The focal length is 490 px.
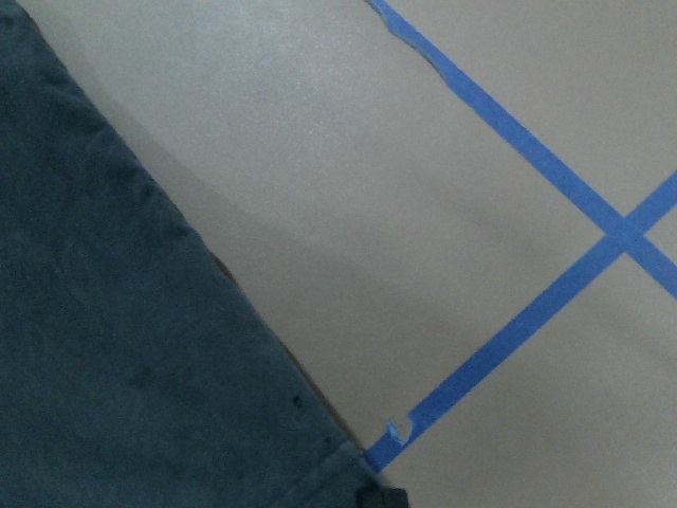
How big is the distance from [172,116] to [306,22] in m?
0.084

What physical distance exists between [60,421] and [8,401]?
0.093 feet

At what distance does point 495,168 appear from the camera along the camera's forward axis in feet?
0.723

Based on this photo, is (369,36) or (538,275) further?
(369,36)

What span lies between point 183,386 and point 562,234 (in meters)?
0.177

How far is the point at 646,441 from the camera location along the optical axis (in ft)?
0.632

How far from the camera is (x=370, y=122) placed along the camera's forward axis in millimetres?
235

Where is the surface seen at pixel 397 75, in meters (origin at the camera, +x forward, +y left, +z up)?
(0.236, -0.028, 0.085)

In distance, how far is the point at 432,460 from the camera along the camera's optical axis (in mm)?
206

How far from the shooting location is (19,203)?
242 millimetres

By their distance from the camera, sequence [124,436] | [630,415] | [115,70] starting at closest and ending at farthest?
[630,415] → [124,436] → [115,70]

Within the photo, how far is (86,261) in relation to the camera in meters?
0.233

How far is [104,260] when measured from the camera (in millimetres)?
231

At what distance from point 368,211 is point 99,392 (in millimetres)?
148

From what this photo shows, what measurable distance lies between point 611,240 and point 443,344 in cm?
8.3

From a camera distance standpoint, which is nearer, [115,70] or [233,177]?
[233,177]

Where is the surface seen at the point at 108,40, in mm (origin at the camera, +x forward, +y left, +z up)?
(269, 128, 117)

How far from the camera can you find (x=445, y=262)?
0.714ft

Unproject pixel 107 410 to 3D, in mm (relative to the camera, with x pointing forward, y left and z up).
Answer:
(220, 105, -71)

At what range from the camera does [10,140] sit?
0.811ft

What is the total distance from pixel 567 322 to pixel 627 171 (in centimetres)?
7.0

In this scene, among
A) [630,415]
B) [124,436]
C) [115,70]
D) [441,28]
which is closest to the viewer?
[630,415]

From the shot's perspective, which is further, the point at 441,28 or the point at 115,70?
the point at 115,70
